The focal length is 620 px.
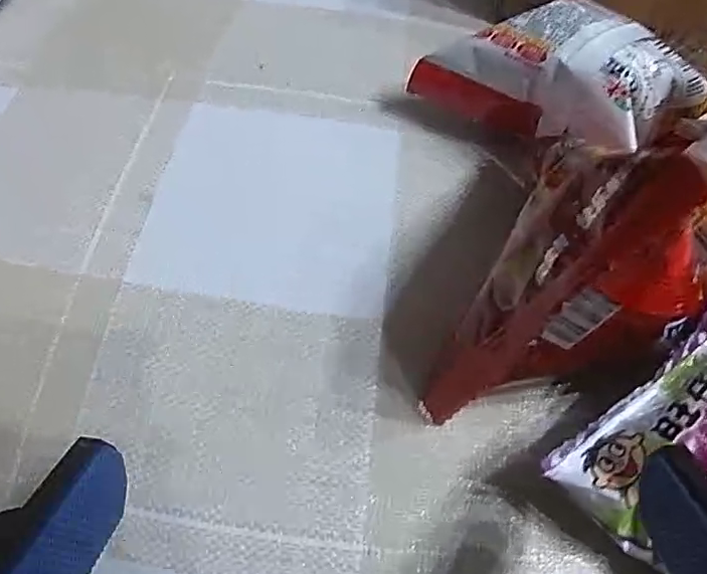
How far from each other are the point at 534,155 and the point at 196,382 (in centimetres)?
14.7

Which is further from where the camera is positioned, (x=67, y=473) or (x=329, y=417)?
(x=329, y=417)

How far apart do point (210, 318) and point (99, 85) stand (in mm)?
123

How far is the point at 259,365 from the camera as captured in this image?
16.9cm

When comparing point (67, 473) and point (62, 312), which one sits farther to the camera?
point (62, 312)

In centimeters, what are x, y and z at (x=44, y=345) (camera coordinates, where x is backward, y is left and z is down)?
(-16.4, 9.0, 1.7)

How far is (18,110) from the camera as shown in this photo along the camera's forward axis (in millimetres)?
217

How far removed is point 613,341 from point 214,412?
0.345ft

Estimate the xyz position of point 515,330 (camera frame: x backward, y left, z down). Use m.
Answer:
(-0.139, -0.037, 0.010)

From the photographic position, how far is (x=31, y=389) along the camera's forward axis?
0.16 metres

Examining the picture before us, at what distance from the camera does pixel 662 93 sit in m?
0.20

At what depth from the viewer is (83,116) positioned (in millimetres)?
218

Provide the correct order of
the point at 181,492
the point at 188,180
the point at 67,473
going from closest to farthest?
the point at 67,473, the point at 181,492, the point at 188,180

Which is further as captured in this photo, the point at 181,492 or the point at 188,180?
the point at 188,180

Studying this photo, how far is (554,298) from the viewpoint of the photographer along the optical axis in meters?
0.13

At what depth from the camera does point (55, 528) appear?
0.08 metres

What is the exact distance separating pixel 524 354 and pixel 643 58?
0.400ft

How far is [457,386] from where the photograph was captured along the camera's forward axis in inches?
6.14

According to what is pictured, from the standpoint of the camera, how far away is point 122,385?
16.1 cm

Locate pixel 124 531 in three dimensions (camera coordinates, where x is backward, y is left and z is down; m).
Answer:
(-0.139, 0.057, 0.061)

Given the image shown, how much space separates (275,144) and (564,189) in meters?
0.12

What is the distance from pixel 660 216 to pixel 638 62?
10.2 cm

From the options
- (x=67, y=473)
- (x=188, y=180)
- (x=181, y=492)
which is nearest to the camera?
(x=67, y=473)
